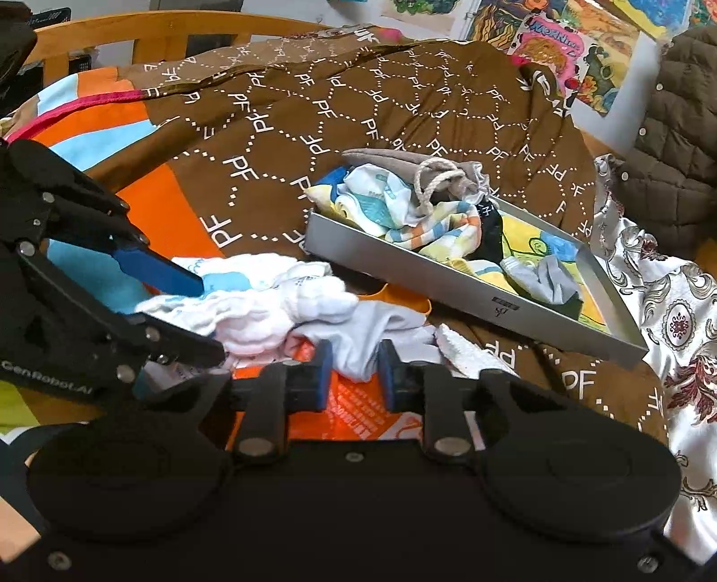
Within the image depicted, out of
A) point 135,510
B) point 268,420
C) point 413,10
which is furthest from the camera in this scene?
point 413,10

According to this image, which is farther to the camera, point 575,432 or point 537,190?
point 537,190

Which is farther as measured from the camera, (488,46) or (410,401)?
(488,46)

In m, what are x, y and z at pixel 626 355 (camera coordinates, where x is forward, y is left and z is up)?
(0.216, -0.233, -0.064)

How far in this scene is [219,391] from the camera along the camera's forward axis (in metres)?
0.076

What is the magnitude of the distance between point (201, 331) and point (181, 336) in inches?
0.72

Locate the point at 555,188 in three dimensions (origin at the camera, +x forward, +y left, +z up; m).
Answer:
(0.449, -0.312, 0.146)

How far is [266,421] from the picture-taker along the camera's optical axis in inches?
2.60

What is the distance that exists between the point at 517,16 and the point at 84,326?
1.280m

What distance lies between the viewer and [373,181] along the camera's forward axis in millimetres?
256

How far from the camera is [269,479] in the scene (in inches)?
1.92

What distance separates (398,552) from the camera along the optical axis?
0.035m

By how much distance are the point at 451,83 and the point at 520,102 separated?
13.4 centimetres

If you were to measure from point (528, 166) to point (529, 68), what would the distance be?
0.272m

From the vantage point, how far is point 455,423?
2.60 inches

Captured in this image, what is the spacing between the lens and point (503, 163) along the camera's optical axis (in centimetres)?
46.4

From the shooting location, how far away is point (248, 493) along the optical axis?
0.147 ft

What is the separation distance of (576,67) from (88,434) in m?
1.275

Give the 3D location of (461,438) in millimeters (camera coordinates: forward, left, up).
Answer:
(60, -21, -32)

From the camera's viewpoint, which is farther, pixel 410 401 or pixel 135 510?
pixel 410 401

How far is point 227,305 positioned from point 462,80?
54.8cm

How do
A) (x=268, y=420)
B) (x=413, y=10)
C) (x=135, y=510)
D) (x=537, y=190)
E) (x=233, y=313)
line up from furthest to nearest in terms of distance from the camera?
(x=413, y=10), (x=537, y=190), (x=233, y=313), (x=268, y=420), (x=135, y=510)

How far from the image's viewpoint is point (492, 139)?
18.51 inches
